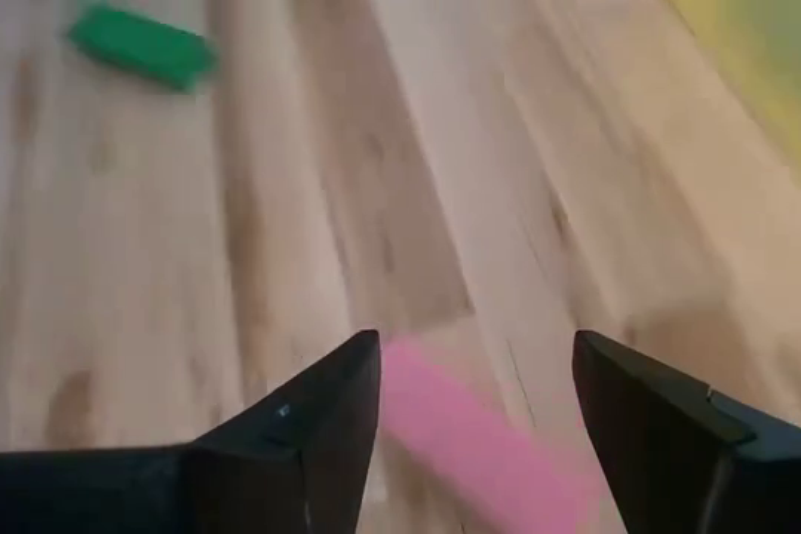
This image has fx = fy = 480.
<question>Project the centers of the green block near (122, 37) and the pink block near (533, 497) onto the image's horizontal axis. Which end of the resulting interval, right or left, comes from the green block near (122, 37)?</question>
<answer>Left.</answer>
<question>Using column numbers that increase to the right, is the column of the green block near (122, 37) the bigger number compared with the pink block near (533, 497)?</question>
<answer>No.</answer>
<question>With depth measured from the camera, does `depth(the green block near (122, 37)) > depth(the pink block near (533, 497))` hold?</question>
<answer>Yes.</answer>
<question>If the camera may only move in a straight line, which of the green block near (122, 37) or the pink block near (533, 497) is the longer trip to bump?</question>
<answer>The green block.</answer>
